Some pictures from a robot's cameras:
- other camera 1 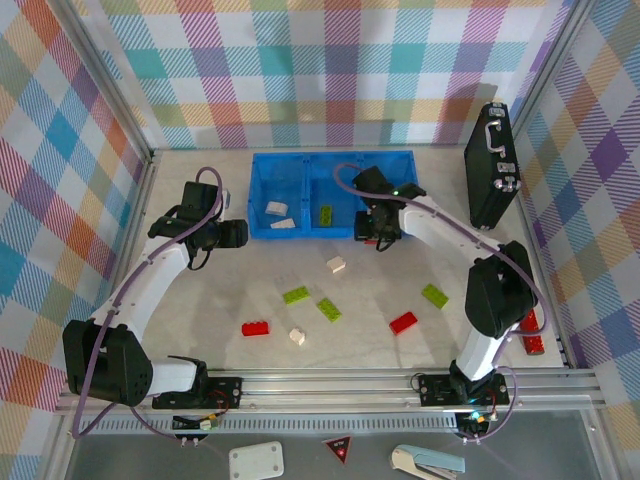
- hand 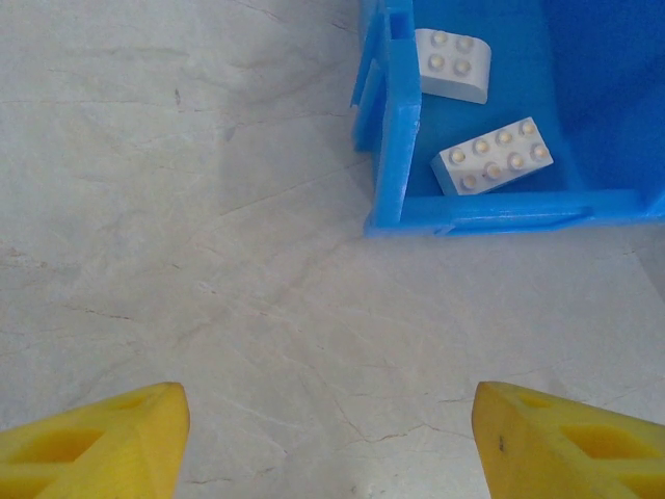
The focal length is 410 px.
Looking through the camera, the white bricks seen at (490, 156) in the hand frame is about two hundred forty-one millimetres away.
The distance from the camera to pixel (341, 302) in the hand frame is two hundred forty-seven millimetres.
